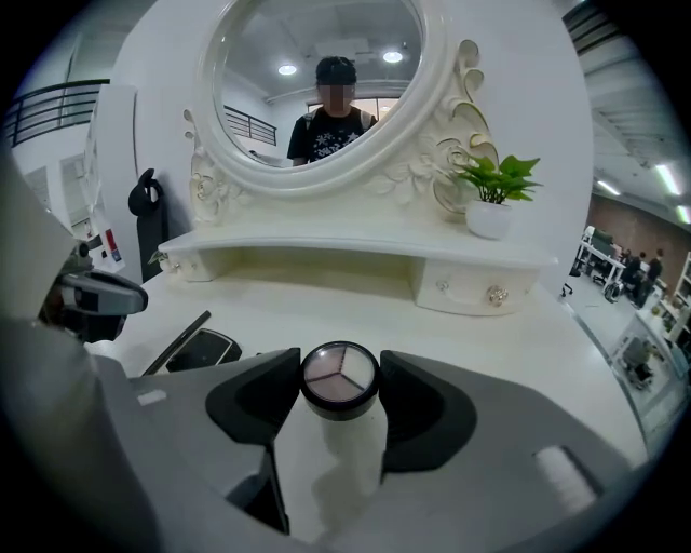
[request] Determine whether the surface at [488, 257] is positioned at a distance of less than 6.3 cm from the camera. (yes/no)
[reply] No.
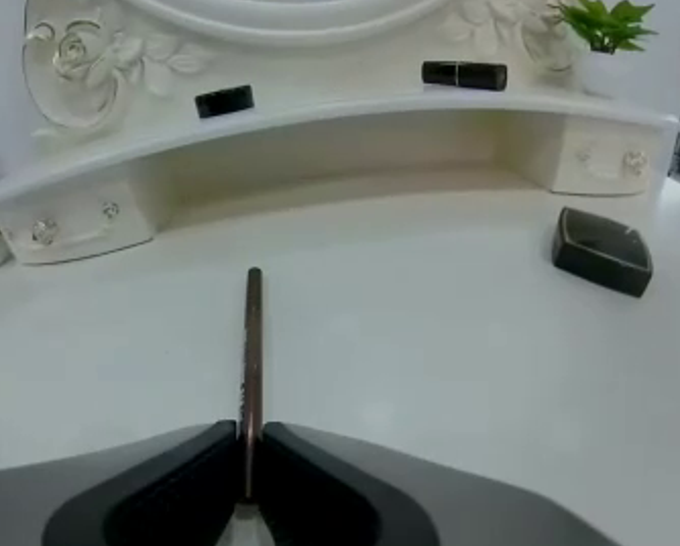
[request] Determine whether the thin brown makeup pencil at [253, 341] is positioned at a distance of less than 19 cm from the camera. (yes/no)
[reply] Yes.
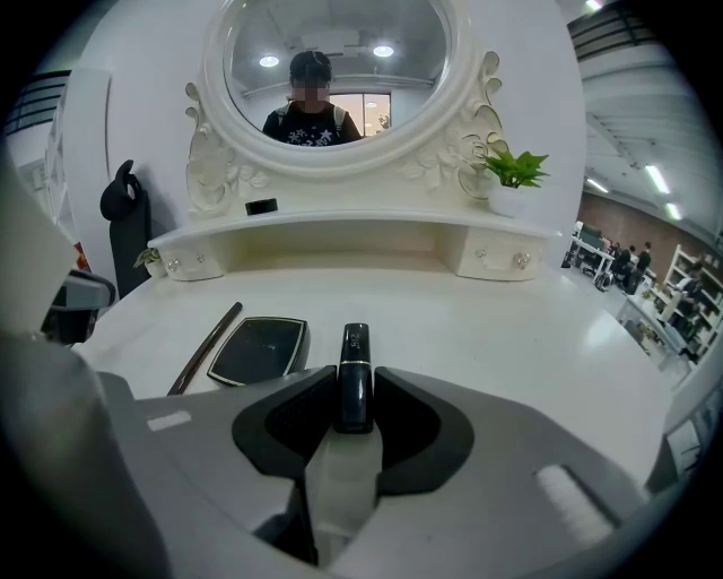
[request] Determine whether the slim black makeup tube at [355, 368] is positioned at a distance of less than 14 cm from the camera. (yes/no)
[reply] Yes.
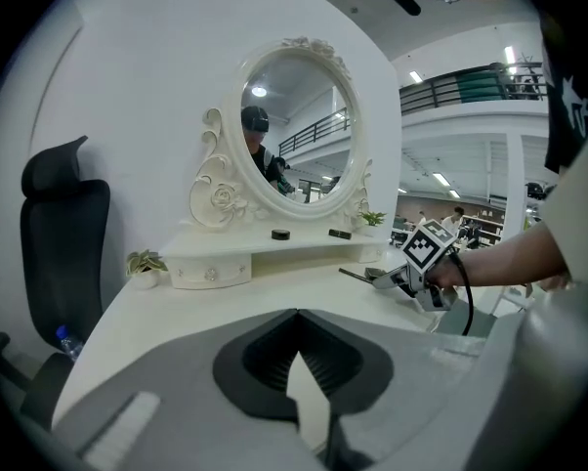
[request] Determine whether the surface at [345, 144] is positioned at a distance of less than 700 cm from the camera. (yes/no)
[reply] Yes.
